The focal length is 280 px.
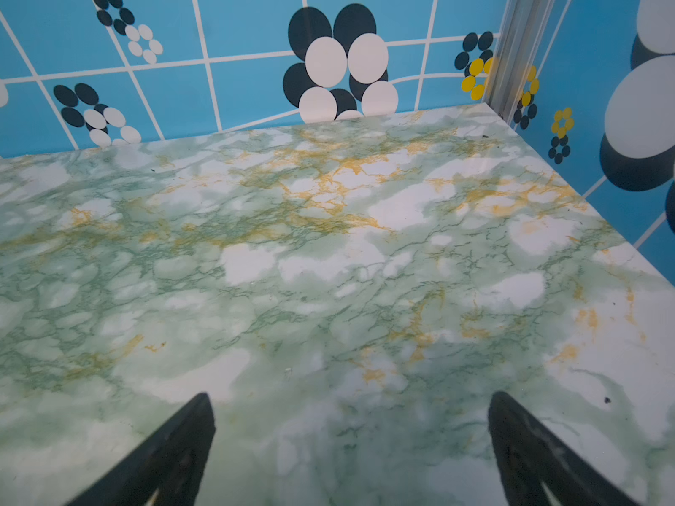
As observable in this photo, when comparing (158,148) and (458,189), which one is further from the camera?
(158,148)

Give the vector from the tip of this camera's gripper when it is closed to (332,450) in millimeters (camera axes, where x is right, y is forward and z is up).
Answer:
(-6, 55, -48)

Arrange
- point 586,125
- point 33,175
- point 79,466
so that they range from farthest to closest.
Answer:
point 33,175
point 586,125
point 79,466

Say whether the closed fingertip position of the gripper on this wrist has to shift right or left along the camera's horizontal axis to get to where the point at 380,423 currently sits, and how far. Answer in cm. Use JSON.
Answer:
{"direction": "right", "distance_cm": 2.0}

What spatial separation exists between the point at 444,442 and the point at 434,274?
0.103 m

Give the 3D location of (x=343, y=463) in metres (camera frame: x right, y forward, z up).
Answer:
(0.004, 0.147, -0.100)

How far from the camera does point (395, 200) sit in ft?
0.879

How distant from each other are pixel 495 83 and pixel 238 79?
0.357m

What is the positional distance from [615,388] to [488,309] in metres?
0.074

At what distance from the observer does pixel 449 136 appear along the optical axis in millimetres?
332

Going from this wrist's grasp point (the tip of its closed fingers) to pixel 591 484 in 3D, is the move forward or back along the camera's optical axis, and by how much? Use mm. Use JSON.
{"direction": "back", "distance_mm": 33}

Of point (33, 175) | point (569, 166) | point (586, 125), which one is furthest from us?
point (33, 175)

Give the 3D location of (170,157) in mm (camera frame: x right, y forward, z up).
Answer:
(-201, 351, 110)

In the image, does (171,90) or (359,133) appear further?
(171,90)

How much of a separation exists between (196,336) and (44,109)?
0.416 metres

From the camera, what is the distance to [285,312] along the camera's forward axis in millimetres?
203

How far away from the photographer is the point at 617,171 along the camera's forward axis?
0.270 meters

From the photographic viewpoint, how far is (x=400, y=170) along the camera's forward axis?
0.297 metres

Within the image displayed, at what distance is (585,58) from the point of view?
0.289 meters

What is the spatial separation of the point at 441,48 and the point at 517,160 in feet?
0.623

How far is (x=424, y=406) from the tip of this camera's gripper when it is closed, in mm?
84

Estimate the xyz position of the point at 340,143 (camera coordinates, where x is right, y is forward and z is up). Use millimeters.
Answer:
(6, 341, 125)

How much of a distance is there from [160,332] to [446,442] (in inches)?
7.54

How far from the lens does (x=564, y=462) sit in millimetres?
67

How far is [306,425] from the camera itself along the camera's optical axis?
159 mm

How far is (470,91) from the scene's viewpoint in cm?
40.8
